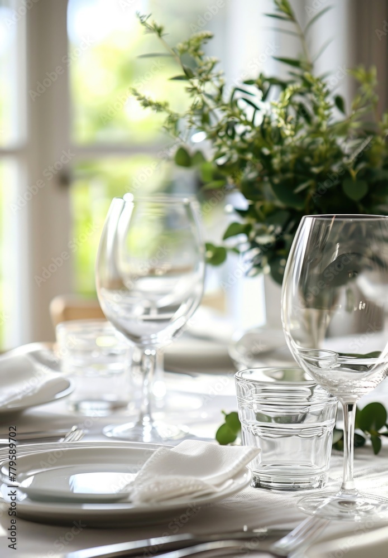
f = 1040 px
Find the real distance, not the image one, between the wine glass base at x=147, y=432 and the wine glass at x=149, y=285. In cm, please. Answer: 15.3
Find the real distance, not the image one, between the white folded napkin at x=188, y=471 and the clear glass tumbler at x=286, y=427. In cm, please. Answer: 9.3
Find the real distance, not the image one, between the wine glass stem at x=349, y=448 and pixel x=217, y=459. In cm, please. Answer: 9.5
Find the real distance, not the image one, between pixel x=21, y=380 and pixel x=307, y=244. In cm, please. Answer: 37.7
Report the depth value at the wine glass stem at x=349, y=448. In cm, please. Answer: 74.4
